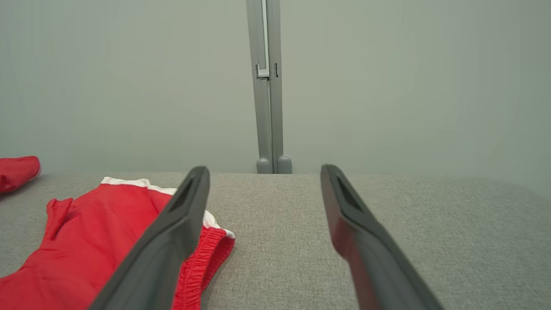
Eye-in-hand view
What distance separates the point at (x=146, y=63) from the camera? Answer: 0.669 m
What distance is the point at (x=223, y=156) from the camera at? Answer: 0.776 m
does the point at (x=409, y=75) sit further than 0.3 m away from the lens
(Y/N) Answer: Y
